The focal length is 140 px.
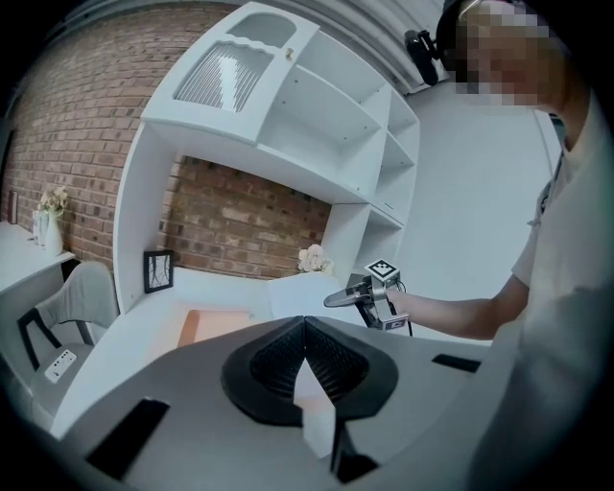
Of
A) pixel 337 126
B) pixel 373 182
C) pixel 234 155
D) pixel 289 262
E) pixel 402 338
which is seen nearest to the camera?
pixel 402 338

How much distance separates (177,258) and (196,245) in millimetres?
113

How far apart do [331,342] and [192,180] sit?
708mm

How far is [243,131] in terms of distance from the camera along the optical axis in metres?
0.26

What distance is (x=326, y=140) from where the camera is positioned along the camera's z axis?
0.61 meters

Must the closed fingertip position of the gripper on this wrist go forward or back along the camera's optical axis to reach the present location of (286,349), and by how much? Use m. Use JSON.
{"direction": "back", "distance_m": 0.030}

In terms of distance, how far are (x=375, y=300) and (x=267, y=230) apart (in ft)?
1.77

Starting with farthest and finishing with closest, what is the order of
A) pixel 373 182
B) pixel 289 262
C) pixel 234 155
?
pixel 289 262 > pixel 373 182 > pixel 234 155

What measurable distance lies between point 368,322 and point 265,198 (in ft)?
2.00

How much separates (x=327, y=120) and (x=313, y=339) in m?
0.73

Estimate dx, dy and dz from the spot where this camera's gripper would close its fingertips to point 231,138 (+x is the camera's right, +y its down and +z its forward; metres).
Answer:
(-0.174, -0.299, 0.158)

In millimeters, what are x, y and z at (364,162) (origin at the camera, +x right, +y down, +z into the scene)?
(245, -339, 520)

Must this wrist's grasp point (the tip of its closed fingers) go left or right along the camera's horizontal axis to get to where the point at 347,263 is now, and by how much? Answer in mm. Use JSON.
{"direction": "right", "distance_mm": 156}

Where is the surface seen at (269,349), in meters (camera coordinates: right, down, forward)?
(-0.018, 0.055, 0.066)

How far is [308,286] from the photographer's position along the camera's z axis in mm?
395

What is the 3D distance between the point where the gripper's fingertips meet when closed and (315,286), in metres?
0.29

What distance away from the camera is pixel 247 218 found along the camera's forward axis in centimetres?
61.8

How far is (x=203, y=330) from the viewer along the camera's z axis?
1.102 feet

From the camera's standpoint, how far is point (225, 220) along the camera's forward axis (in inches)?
22.85

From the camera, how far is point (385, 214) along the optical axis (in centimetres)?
53.1

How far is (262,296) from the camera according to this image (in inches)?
25.06

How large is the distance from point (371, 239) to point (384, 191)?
27.9 cm

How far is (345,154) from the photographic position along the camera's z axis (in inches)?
24.25

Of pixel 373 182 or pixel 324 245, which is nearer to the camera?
pixel 373 182

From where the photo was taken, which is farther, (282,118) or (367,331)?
(282,118)

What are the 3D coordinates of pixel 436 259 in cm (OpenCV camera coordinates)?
(80.8, 8.5, 69.8)

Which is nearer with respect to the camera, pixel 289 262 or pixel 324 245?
pixel 324 245
